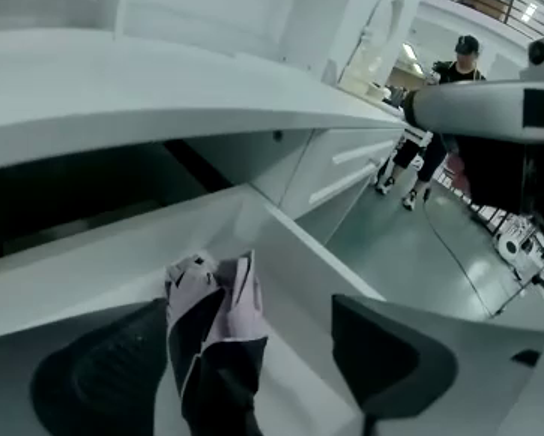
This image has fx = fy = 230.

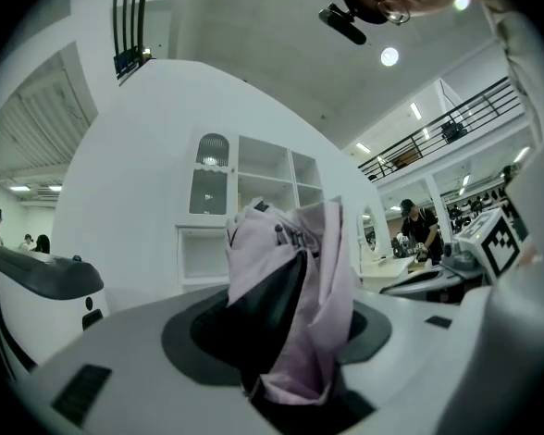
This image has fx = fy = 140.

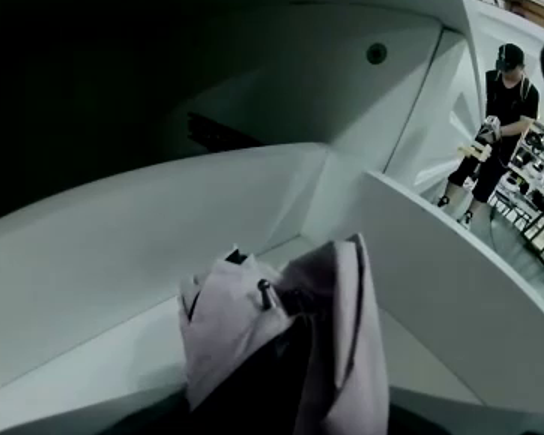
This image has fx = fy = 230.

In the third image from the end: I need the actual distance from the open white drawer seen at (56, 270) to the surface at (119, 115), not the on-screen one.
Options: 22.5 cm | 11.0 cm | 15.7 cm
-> 15.7 cm
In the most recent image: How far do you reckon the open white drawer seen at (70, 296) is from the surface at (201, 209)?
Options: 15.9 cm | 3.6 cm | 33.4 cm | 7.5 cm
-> 7.5 cm
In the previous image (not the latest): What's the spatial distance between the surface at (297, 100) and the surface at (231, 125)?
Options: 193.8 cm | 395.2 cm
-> 395.2 cm
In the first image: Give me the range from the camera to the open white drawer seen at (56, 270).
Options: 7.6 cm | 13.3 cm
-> 13.3 cm
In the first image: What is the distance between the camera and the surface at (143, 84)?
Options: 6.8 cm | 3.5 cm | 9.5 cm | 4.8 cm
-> 9.5 cm
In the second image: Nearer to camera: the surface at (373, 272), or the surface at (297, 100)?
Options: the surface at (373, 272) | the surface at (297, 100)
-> the surface at (373, 272)
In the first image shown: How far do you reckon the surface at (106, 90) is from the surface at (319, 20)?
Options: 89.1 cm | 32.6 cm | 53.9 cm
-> 89.1 cm
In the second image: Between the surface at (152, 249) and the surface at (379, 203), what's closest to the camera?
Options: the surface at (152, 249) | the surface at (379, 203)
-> the surface at (152, 249)
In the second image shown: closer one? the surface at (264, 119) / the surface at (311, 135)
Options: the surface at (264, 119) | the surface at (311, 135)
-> the surface at (264, 119)
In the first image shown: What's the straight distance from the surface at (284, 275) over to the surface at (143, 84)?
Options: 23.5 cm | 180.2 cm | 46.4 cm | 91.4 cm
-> 23.5 cm
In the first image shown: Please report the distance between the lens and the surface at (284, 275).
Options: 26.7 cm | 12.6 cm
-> 26.7 cm
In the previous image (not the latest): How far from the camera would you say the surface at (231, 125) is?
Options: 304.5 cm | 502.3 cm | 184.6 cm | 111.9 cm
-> 111.9 cm
